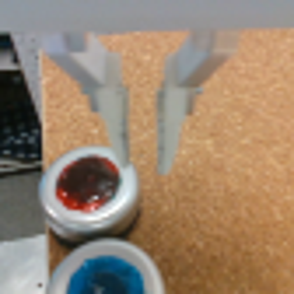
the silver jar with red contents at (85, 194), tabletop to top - 4.1 cm
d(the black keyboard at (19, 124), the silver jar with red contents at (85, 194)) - 164.8 cm
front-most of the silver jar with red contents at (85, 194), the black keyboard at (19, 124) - the silver jar with red contents
